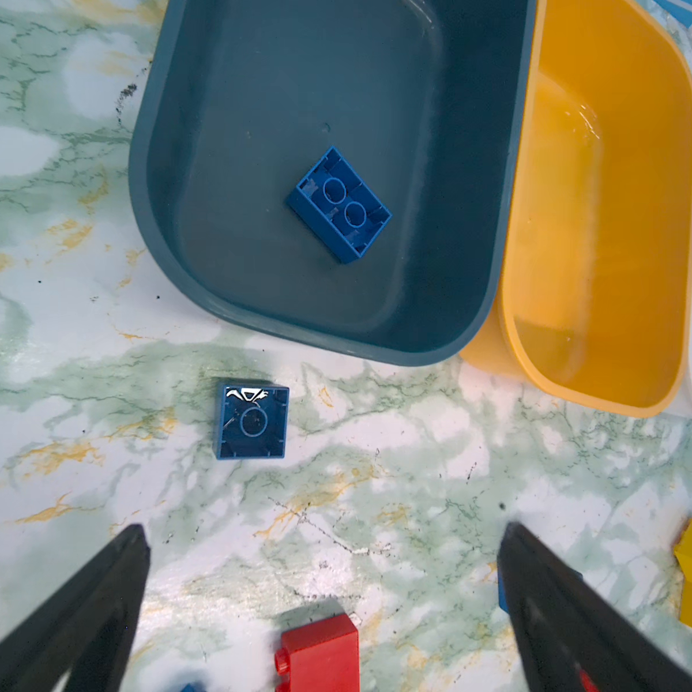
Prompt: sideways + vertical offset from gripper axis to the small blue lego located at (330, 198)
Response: Right 0.01 m, then up 0.05 m

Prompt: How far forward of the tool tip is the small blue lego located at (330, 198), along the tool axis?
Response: Roughly 0.15 m

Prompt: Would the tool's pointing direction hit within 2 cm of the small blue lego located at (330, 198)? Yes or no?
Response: No

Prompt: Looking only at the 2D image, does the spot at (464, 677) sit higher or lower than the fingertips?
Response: Lower

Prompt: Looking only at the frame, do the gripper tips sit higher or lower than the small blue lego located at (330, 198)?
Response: Lower

